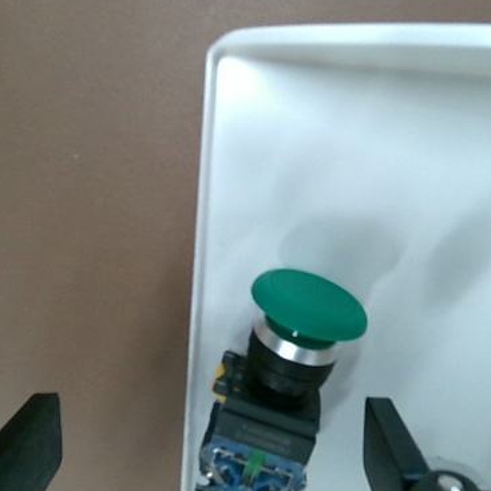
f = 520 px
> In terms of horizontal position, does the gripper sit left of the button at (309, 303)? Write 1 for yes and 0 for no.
1
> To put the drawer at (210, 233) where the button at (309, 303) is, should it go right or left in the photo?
Right.
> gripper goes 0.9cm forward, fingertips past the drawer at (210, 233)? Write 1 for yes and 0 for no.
0
